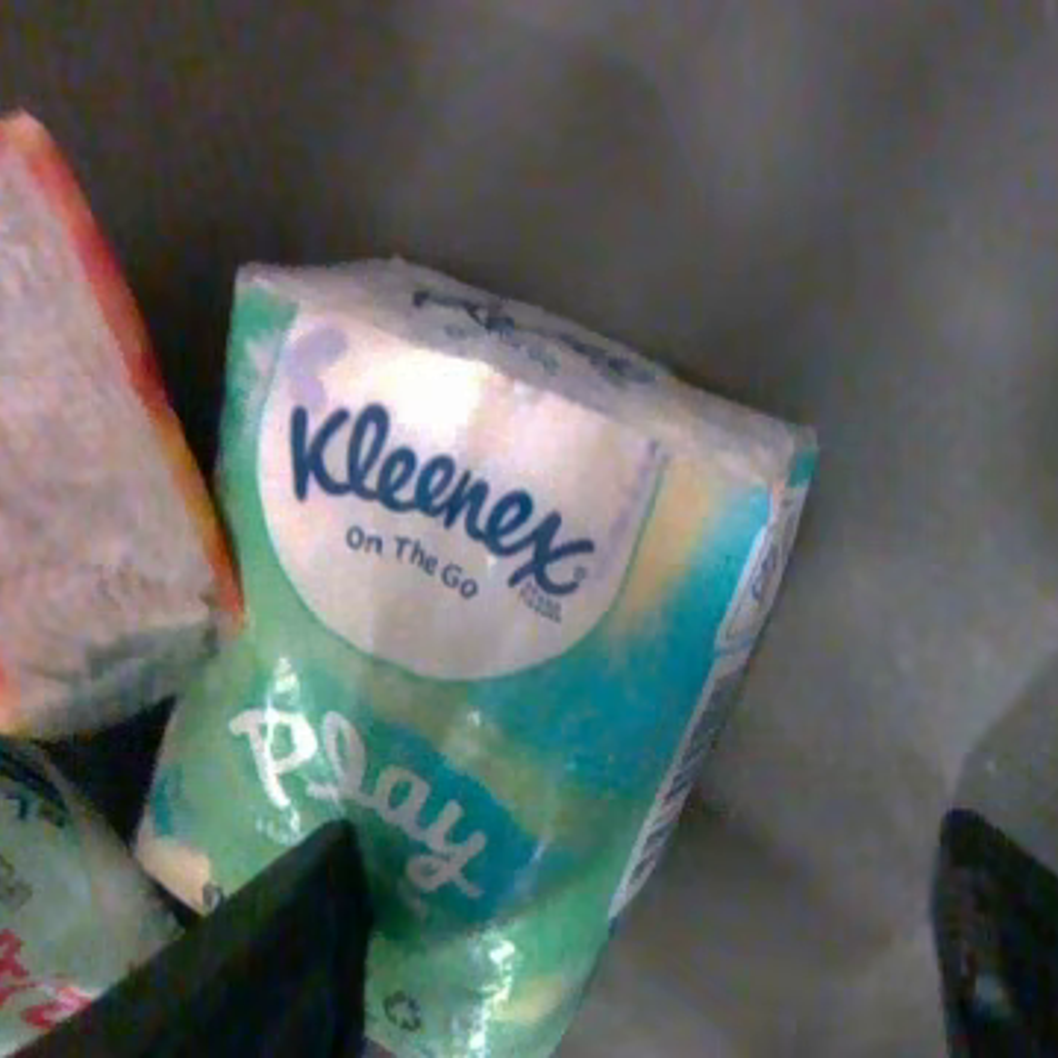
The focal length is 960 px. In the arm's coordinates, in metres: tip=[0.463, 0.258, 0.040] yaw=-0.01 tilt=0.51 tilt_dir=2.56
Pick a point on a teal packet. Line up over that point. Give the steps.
Teal packet: at (515, 509)
Where the gripper would land: (651, 869)
Gap right in the image ≈ -0.008 m
Gap up in the image ≈ 0.038 m
Image right, in the arm's axes = (cos(yaw), sin(yaw)) = (cos(-0.01), sin(-0.01)) = (1.000, -0.010)
Image up, in the arm's axes = (-sin(yaw), cos(yaw)) = (0.010, 1.000)
Move = gap right × image right + gap up × image up = -0.008 × (1.000, -0.010) + 0.038 × (0.010, 1.000) = (-0.008, 0.038) m
Goal = tip + move = (0.463, 0.258) + (-0.008, 0.038) = (0.455, 0.296) m
Length of the move = √((-0.008)² + 0.038²) = 0.039 m
Lined up already (within 0.02 m)? 0.039 ≥ 0.02, so no
